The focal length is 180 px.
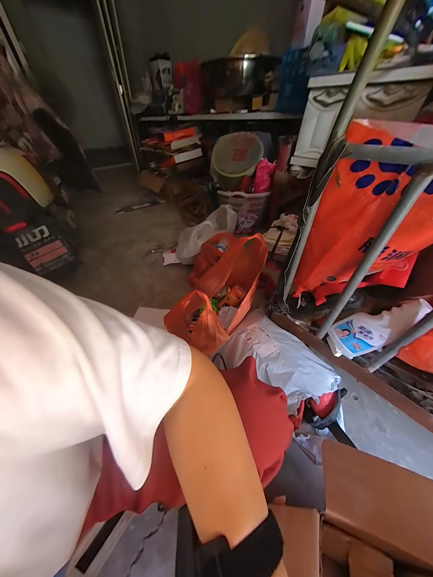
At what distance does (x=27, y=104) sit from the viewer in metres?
1.061

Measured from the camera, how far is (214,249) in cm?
101.9

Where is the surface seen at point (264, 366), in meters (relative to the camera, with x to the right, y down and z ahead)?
(0.133, 0.216, 0.513)

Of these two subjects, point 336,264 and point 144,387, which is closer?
point 144,387

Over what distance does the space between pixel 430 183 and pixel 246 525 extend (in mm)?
472

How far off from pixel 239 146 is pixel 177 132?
2.775ft

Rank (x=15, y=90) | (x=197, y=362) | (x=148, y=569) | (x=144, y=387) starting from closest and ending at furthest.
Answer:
1. (x=144, y=387)
2. (x=197, y=362)
3. (x=148, y=569)
4. (x=15, y=90)

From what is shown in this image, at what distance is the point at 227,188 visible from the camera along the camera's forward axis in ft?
4.554

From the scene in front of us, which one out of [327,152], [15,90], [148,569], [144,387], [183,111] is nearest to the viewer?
[144,387]

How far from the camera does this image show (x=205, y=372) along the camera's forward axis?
0.198m

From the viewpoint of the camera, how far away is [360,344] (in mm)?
467

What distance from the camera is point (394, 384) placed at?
0.481 m

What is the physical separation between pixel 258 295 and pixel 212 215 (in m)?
0.533

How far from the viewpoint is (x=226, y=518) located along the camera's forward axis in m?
0.138

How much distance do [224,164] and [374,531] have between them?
1629mm

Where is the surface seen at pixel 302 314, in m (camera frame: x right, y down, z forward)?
(0.276, 0.085, 0.595)

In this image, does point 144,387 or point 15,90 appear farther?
point 15,90

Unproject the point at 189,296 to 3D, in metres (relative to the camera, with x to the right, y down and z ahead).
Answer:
(-0.070, 0.021, 0.484)

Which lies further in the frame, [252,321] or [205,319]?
[252,321]

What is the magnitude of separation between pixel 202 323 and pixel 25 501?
0.348 meters

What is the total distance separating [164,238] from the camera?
64.31 inches

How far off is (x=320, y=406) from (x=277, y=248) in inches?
31.70

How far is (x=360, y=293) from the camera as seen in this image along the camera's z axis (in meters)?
0.481
